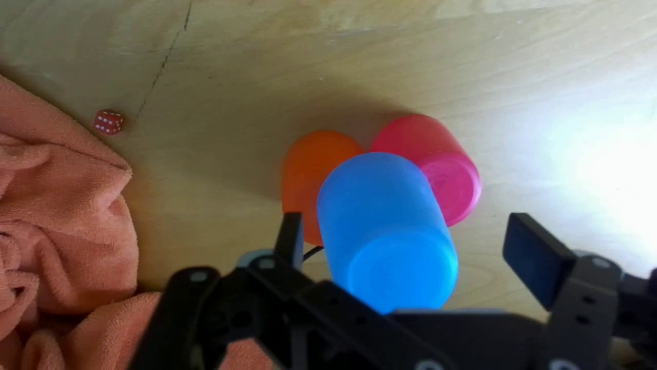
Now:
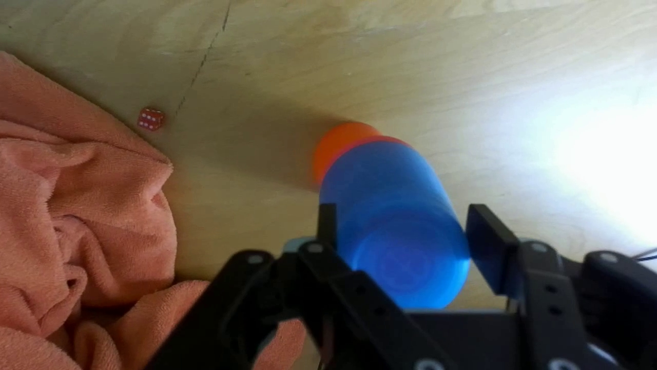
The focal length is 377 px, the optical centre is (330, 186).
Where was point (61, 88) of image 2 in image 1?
[17, 88]
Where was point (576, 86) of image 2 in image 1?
[581, 97]
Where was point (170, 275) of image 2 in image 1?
[132, 286]
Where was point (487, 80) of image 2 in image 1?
[477, 89]
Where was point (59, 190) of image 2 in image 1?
[10, 193]
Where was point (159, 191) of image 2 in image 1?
[118, 198]
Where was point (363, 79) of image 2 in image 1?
[337, 84]
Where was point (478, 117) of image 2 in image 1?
[467, 129]
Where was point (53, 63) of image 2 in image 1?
[12, 62]
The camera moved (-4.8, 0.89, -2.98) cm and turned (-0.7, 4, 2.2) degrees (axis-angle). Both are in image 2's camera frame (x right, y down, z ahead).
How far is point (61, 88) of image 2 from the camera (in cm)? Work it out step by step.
In image 1: (17, 88)
Lens distortion: small
Without the rotation = (17, 88) rotated by (0.7, -4, -2.2) degrees = (-35, 90)
Disparity in x = -35 - 61 = -96 px
Pixels from centre = -35 - 330 = -365 px
Depth = (focal length * move right - pixels from centre * move ahead) / disparity = (377 * (-4.8) - (-365) * (-2.98)) / (-96) = (-1809.6 - 1087.7) / (-96) = -2897.3 / (-96) = 30.2 cm
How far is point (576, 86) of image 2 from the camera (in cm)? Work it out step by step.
In image 1: (581, 97)
Lens distortion: small
Without the rotation = (581, 97) rotated by (0.7, -4, -2.2) degrees = (542, 87)
Disparity in x = 542 - 576 = -34 px
Pixels from centre = 542 - 330 = 212 px
Depth = (focal length * move right - pixels from centre * move ahead) / disparity = (377 * (-4.8) - 212 * (-2.98)) / (-34) = (-1809.6 - (-631.76)) / (-34) = -1177.84 / (-34) = 34.6 cm
